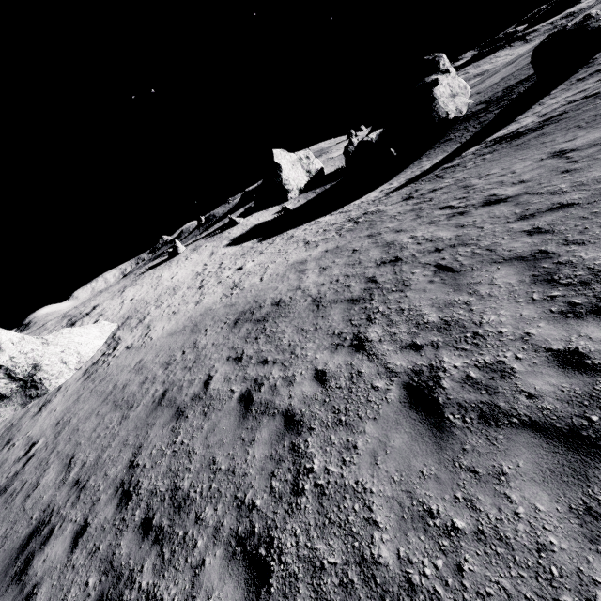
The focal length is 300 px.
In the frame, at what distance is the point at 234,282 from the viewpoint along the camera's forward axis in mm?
19344

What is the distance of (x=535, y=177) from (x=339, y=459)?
10.5 m

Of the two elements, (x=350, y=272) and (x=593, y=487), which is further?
(x=350, y=272)

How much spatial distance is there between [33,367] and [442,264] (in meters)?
19.5

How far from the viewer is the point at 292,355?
25.7 feet

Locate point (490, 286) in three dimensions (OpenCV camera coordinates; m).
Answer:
(3.80, -0.27, 6.00)

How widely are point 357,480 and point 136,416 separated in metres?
8.00

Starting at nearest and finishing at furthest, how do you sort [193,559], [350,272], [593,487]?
1. [593,487]
2. [193,559]
3. [350,272]

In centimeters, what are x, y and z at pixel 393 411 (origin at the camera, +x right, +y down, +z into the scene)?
(146, 173, 468)

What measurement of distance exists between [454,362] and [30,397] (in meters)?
19.7

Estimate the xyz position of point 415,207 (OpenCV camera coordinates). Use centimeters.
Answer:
(558, -454, 1459)

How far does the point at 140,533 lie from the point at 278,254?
1759 cm

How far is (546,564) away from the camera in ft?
8.44

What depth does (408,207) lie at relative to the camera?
1553 centimetres

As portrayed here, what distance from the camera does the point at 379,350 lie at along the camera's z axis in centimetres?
613

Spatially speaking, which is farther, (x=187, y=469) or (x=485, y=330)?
(x=187, y=469)

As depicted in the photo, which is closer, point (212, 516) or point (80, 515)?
point (212, 516)

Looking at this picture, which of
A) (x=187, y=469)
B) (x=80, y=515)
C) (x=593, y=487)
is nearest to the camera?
(x=593, y=487)

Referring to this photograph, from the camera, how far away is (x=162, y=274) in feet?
101

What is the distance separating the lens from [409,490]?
11.9 ft

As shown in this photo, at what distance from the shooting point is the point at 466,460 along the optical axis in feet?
11.7

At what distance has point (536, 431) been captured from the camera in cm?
343

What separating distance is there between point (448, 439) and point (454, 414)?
38 cm
